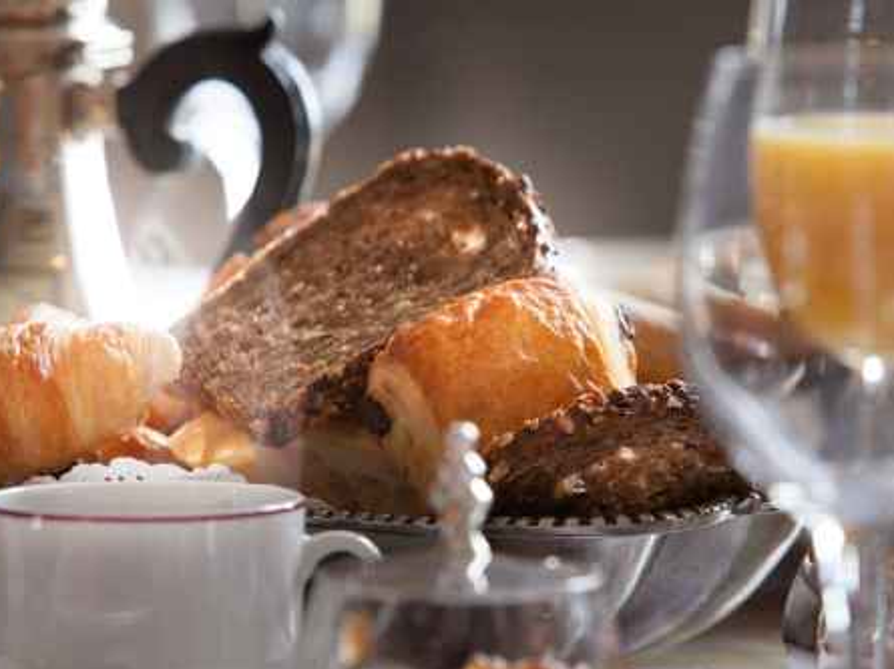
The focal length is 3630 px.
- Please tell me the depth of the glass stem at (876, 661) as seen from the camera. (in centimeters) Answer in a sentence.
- The glass stem at (876, 661) lies at roughly 92.0 centimeters from the camera.
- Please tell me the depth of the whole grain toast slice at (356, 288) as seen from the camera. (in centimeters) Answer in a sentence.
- The whole grain toast slice at (356, 288) lies at roughly 116.0 centimeters from the camera.
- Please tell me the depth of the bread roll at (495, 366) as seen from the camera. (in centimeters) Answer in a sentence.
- The bread roll at (495, 366) lies at roughly 104.9 centimeters from the camera.
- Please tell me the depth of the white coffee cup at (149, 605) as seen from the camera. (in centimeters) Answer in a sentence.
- The white coffee cup at (149, 605) lies at roughly 95.0 centimeters from the camera.
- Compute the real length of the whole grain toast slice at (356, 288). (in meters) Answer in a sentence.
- The object referred to as the whole grain toast slice at (356, 288) is roughly 0.123 meters long.
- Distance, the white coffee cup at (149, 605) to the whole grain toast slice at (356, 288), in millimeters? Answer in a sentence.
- The distance separating the white coffee cup at (149, 605) and the whole grain toast slice at (356, 288) is roughly 234 millimeters.
